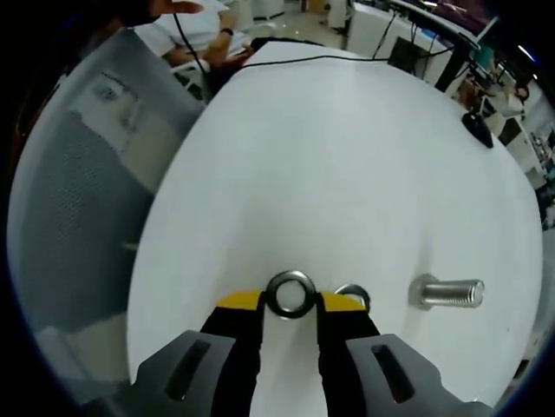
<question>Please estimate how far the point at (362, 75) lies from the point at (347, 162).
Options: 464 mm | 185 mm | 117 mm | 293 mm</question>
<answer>185 mm</answer>
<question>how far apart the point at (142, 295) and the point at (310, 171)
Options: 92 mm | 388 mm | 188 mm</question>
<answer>188 mm</answer>
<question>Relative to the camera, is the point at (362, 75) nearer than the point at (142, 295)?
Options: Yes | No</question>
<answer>No</answer>
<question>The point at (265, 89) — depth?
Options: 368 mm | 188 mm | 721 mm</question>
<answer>188 mm</answer>
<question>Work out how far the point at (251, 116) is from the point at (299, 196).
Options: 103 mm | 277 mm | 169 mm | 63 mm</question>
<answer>103 mm</answer>
